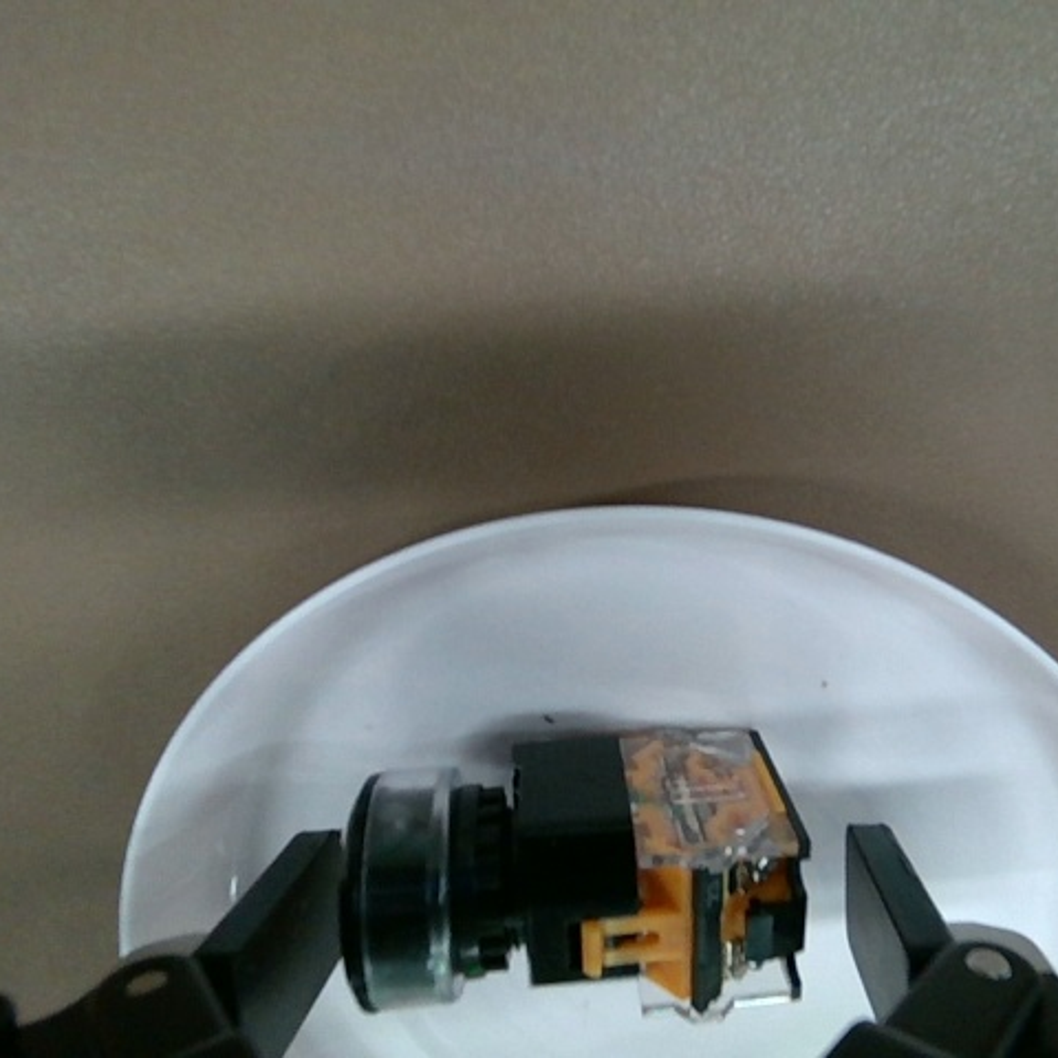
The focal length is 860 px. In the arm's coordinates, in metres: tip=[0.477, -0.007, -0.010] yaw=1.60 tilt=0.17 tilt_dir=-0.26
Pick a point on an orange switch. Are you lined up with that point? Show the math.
Orange switch: at (583, 871)
Going straight down, the gripper lands at: (594, 842)
Error right in the picture ~ 0.003 m
Error up in the picture ~ 0.023 m (measured parallel to the ground, though from here the point appears below the landing spot)
Picture right, in the arm's axes = (cos(yaw), sin(yaw)) = (cos(1.60), sin(1.60)) = (-0.029, 1.000)
Picture up, in the arm's axes = (-sin(yaw), cos(yaw)) = (-1.000, -0.029)
Move = error right * picture right + error up * picture up = 0.003 * (-0.029, 1.000) + 0.023 * (-1.000, -0.029) = (-0.023, 0.002) m
Goal = tip + move = (0.477, -0.007) + (-0.023, 0.002) = (0.454, -0.005) m
Distance to move = sqrt((-0.023)**2 + 0.002**2) = 0.023 m
Lined up (within 0.02 m)? 0.023 >= 0.02, so no
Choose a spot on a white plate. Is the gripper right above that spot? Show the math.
White plate: at (646, 618)
Going straight down, the gripper lands at: (594, 842)
Error right in the picture ~ 0.010 m
Error up in the picture ~ 0.049 m
Picture right, in the arm's axes = (cos(yaw), sin(yaw)) = (cos(1.60), sin(1.60)) = (-0.029, 1.000)
Picture up, in the arm's axes = (-sin(yaw), cos(yaw)) = (-1.000, -0.029)
Move = error right * picture right + error up * picture up = 0.010 * (-0.029, 1.000) + 0.049 * (-1.000, -0.029) = (-0.049, 0.009) m
Goal = tip + move = (0.477, -0.007) + (-0.049, 0.009) = (0.428, 0.002) m
Distance to move = sqrt((-0.049)**2 + 0.009**2) = 0.050 m
Lined up (within 0.02 m)? 0.050 >= 0.02, so no
